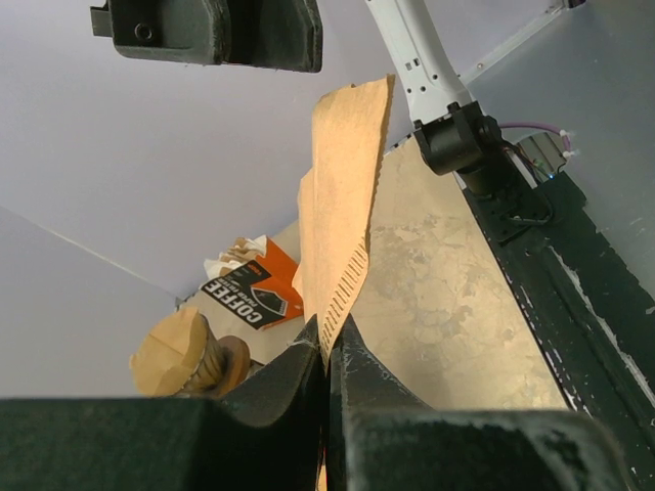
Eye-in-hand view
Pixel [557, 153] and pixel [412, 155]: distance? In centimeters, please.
26.9 centimeters
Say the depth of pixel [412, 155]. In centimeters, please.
76.8 centimeters
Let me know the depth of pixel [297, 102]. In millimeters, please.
795 millimeters
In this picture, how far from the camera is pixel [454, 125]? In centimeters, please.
48.7 centimeters
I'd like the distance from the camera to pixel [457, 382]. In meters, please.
0.483 meters
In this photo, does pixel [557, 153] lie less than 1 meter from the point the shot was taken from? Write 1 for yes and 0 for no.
1
